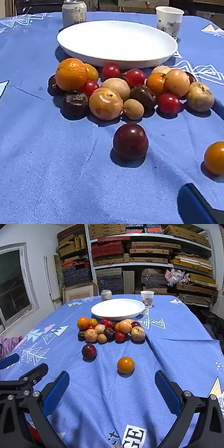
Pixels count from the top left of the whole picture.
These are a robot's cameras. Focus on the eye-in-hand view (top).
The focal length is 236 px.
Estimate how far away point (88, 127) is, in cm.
30.5
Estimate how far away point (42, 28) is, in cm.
63.8
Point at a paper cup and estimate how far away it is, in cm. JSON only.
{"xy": [169, 21], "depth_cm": 50.7}
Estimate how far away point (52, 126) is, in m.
0.309
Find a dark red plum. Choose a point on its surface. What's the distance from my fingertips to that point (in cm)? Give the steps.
Where the fingertips would meet: pixel (79, 182), depth: about 13.1 cm
Dark red plum: pixel (130, 141), depth: about 25.0 cm
Forward = object depth - fingertip depth = 25.0 - 13.1 = 11.9 cm
Right of the fingertips: about 5.4 cm
Down from the fingertips: about -1.2 cm
Distance = sqrt(forward^2 + right^2 + down^2) = sqrt(11.9^2 + 5.4^2 + (-1.2)^2) = 13.1 cm
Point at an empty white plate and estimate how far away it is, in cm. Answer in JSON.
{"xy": [118, 43], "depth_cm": 51.7}
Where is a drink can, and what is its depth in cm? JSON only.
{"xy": [74, 12], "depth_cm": 55.3}
